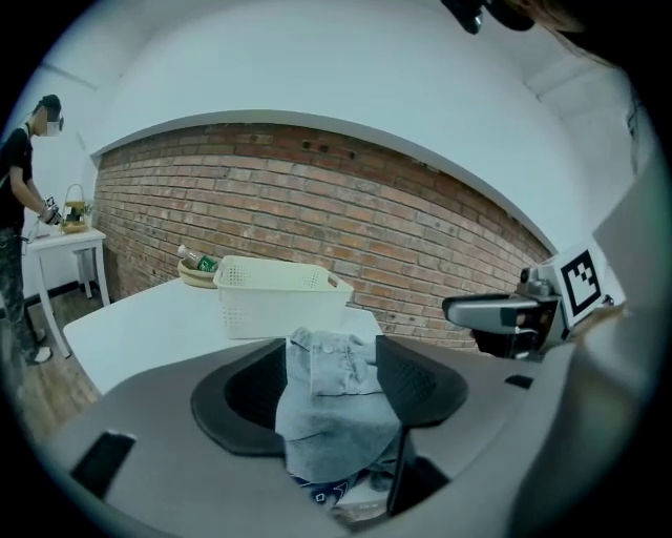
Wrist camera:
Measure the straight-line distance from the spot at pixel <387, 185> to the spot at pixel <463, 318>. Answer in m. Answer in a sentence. Taking depth into account, the spot at pixel <387, 185> and the spot at pixel <463, 318> are 0.609 metres apart.
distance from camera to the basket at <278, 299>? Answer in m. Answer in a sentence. The depth of the basket at <278, 299> is 0.342 metres.
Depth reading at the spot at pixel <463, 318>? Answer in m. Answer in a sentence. The spot at pixel <463, 318> is at a depth of 0.136 metres.
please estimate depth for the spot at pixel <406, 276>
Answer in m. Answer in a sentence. In this image, the depth of the spot at pixel <406, 276> is roughly 0.665 metres.
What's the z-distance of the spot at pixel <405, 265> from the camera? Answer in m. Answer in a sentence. Relative to the camera, the spot at pixel <405, 265> sits at a depth of 0.656 metres.
